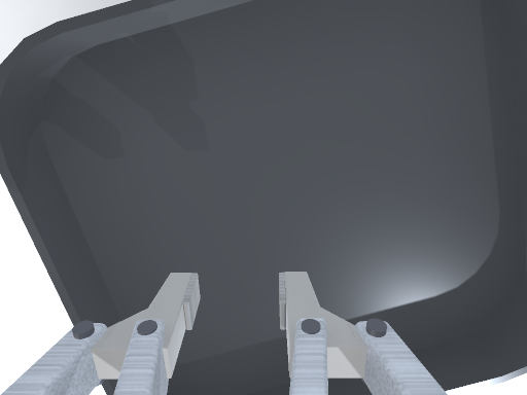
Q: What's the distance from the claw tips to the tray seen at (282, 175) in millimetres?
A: Approximately 53 mm
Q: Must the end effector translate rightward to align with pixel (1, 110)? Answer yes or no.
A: No
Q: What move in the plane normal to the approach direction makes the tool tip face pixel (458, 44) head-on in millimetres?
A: 80 mm to the right; 68 mm up
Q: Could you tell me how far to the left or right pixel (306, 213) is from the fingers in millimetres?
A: 25 mm to the right
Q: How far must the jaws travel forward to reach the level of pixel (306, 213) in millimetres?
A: Approximately 45 mm
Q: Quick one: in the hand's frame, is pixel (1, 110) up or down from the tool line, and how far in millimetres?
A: 49 mm up
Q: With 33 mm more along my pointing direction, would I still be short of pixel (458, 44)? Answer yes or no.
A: Yes
